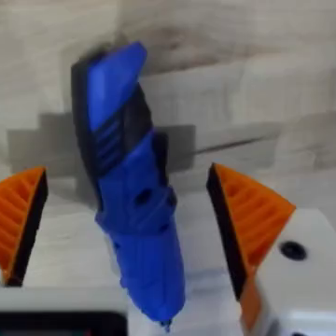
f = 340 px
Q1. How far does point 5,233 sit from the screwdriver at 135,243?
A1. 3.7 in

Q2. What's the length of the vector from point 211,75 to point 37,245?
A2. 7.1 in

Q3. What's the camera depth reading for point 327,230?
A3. 5.9 in

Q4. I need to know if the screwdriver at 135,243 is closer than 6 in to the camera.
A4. No

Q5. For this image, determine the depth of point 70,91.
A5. 8.5 in

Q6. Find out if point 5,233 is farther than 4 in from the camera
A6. Yes

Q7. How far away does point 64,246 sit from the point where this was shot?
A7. 10.4 in

